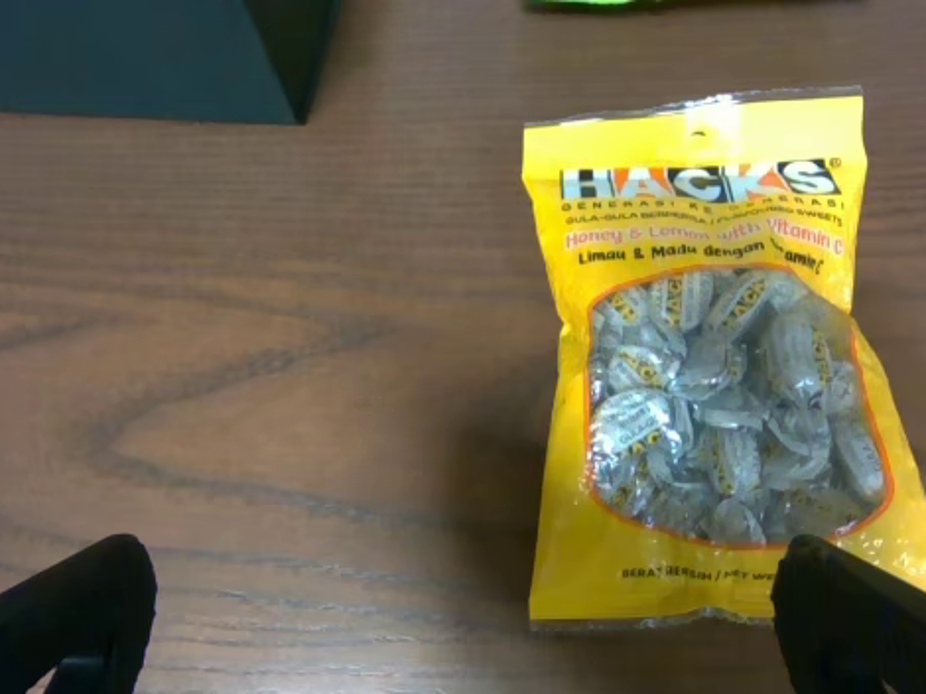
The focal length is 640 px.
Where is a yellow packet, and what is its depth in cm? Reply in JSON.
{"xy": [731, 446], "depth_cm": 17.6}
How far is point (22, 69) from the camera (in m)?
0.249
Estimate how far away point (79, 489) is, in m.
0.214
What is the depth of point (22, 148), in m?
0.271
